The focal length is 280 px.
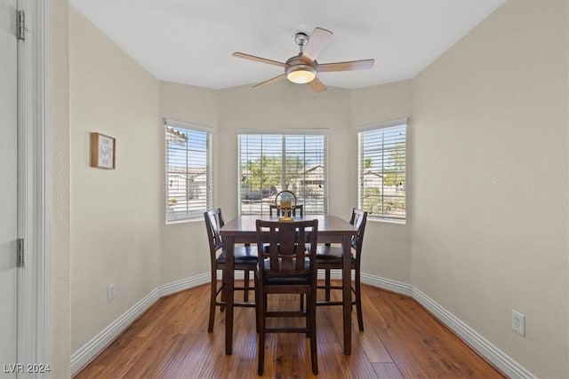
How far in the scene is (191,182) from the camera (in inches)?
141

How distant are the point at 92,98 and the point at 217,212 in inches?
54.9

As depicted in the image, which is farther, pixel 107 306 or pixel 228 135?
pixel 228 135

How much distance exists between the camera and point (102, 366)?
78.6 inches

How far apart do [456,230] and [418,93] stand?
1.57 meters

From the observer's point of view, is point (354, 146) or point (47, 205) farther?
point (354, 146)

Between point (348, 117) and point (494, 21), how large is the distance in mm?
1864

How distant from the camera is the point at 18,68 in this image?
990 mm

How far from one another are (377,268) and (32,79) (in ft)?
11.6

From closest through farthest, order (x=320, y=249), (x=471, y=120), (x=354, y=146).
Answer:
(x=471, y=120), (x=320, y=249), (x=354, y=146)

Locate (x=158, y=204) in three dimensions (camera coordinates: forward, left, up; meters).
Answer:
(3.26, 1.45, -0.17)

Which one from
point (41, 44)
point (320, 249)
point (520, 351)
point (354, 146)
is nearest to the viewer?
point (41, 44)

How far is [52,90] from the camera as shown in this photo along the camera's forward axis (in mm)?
1074

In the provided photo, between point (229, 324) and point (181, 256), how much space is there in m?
1.58

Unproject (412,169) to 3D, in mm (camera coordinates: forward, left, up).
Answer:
(3260, -1473, 236)

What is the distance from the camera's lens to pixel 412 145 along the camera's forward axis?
3234mm

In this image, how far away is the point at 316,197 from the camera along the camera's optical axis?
383 cm

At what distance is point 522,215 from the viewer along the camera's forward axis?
1.82m

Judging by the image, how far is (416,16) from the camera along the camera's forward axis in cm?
215

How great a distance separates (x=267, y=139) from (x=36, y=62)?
2874 millimetres

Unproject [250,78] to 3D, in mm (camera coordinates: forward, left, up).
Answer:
(3492, 423, 1375)

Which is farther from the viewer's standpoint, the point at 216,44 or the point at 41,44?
the point at 216,44

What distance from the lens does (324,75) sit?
339 cm
